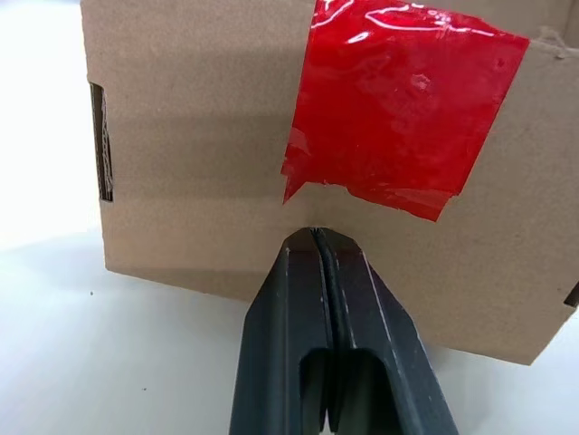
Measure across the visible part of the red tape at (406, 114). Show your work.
Actual span ≈ 4.2 cm
Edge pixels: (298, 92), (488, 131)
Span in the image = √((488 − 298)² + (131 − 92)²) = 194 px
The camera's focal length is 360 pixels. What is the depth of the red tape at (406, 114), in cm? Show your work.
Distance = focal length × actual span / span in the image = 360 × 4.2 / 194 = 7.8 cm
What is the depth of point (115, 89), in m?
0.086
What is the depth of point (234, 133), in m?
0.087
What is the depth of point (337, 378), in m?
0.060
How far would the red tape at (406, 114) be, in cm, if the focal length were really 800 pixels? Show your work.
Distance = focal length × actual span / span in the image = 800 × 4.2 / 194 = 17.3 cm
